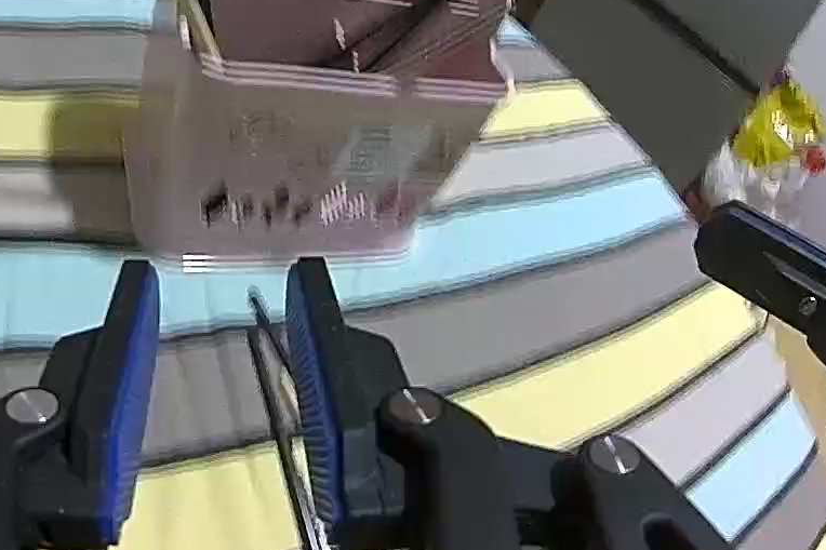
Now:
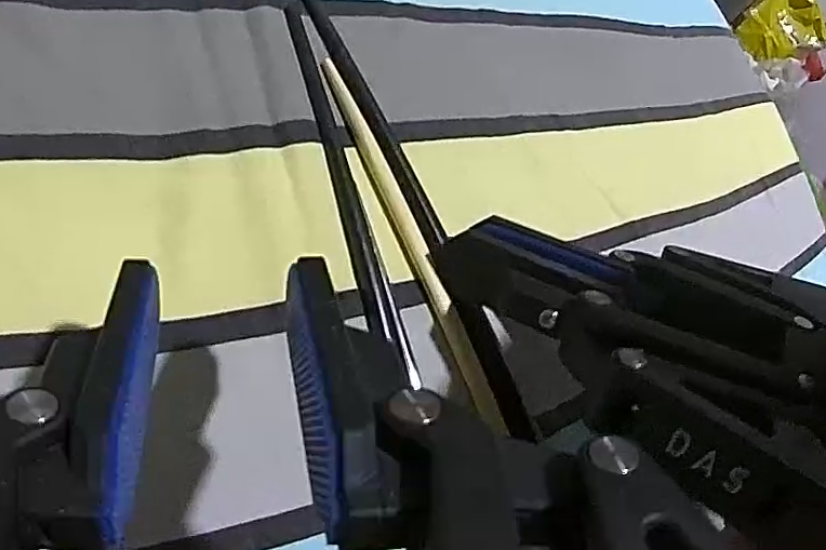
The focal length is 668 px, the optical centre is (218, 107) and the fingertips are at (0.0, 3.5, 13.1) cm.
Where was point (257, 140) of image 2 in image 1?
[224, 443]
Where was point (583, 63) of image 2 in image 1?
[523, 311]
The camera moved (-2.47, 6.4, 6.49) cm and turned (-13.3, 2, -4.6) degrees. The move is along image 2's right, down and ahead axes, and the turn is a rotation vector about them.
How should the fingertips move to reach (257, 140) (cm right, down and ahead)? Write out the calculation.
Match in image 1: (224, 443)
Lens distortion: too large to triangulate
Depth by eye ≈ 18.8 cm
Right of the camera = (x - centre x) × depth / focal length = (257 - 218) × 18.8 / 668 = 1.1 cm
Down from the camera = (y - centre y) × depth / focal length = (140 - 107) × 18.8 / 668 = 0.9 cm
From the fingertips = (right, down, depth) - fingertips = (1.1, 0.9, 18.8) - (0.0, 3.5, 13.1) = (1.1, -2.6, 5.7) cm
Is that point where the fingertips would close? no
